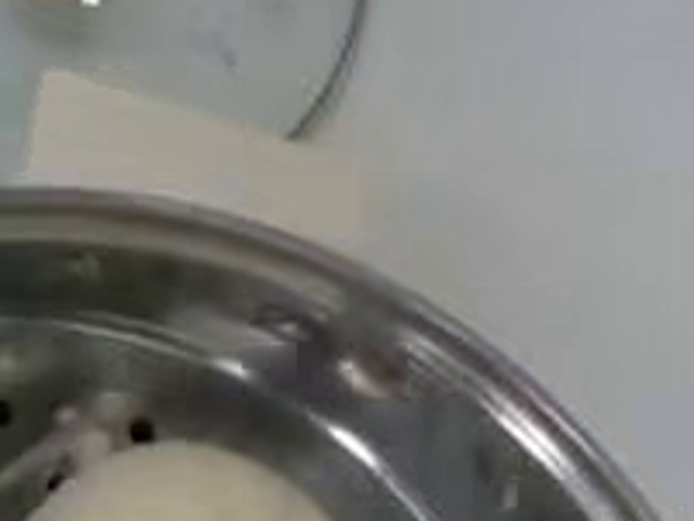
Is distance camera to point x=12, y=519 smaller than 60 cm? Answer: yes
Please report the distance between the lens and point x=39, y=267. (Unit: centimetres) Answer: Point x=39, y=267 has a depth from the camera of 22.6 cm.
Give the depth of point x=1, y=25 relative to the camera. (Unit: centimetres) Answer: In this image, the depth of point x=1, y=25 is roughly 45.1 cm.
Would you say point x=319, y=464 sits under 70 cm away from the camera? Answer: yes
